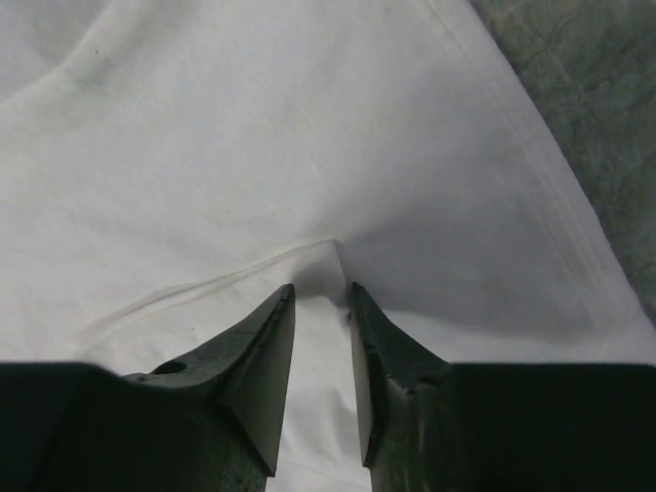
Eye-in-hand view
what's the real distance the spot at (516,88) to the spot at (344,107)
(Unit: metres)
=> Approximately 0.047m.
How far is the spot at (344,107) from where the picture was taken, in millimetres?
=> I'd say 120mm.
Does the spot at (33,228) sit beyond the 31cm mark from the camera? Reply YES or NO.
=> NO.
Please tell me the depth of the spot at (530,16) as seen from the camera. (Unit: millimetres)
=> Estimated at 96mm.
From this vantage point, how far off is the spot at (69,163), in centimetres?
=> Maybe 16.6cm.
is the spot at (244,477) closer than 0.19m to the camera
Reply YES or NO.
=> YES.
